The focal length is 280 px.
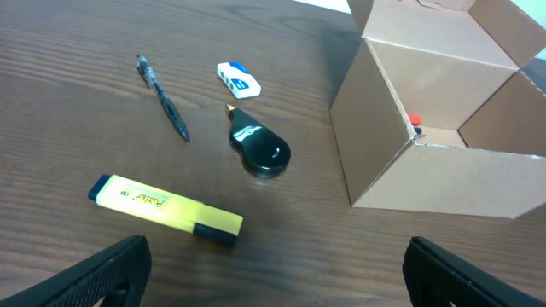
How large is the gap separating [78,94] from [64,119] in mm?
36

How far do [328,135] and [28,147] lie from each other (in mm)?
282

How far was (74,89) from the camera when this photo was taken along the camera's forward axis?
277mm

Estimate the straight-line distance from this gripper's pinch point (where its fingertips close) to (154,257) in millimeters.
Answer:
139

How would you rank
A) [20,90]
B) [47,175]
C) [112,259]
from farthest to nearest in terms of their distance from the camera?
[20,90] > [47,175] > [112,259]

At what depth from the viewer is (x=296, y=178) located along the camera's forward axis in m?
0.269

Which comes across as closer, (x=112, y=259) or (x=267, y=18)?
(x=112, y=259)

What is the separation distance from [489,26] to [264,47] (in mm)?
295

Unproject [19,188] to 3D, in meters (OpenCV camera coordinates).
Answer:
(-0.193, 0.026, 0.206)

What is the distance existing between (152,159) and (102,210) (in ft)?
0.190

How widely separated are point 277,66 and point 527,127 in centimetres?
29.5

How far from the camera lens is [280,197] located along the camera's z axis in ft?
0.827

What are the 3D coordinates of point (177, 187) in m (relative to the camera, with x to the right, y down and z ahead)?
(-0.084, 0.028, 0.236)

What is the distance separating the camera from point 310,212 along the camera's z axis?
0.816 feet

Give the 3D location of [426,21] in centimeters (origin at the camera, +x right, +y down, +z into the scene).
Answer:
(18.3, -16.0, 33.1)

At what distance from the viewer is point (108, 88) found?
0.946 ft

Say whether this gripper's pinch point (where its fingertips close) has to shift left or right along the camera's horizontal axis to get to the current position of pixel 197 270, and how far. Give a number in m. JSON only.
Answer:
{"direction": "left", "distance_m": 0.055}

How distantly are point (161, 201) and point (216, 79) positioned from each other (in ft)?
0.588

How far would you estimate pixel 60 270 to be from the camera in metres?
0.180

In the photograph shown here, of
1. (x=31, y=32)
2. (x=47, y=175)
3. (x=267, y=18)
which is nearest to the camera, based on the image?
(x=47, y=175)

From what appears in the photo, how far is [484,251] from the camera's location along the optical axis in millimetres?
263

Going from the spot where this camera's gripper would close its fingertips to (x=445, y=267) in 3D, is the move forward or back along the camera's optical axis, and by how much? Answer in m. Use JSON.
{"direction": "back", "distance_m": 0.020}

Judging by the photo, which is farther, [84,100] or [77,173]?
[84,100]

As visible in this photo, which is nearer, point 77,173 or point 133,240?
point 133,240

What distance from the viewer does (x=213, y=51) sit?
37.2cm

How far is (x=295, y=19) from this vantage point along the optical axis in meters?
0.490

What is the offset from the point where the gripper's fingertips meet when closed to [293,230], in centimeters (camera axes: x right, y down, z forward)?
(1.6, 3.1, 13.9)
